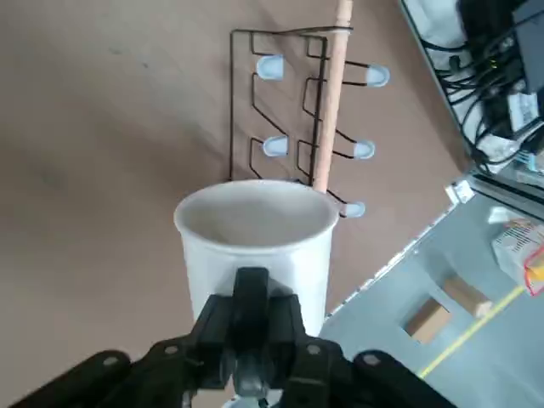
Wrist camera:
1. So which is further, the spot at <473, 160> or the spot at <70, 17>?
the spot at <473, 160>
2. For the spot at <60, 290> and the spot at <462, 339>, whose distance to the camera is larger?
the spot at <462, 339>
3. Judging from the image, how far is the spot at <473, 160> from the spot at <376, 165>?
212 millimeters
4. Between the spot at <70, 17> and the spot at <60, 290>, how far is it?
370 millimeters
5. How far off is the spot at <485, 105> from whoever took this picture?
567 millimeters
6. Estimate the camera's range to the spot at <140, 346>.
573 millimeters
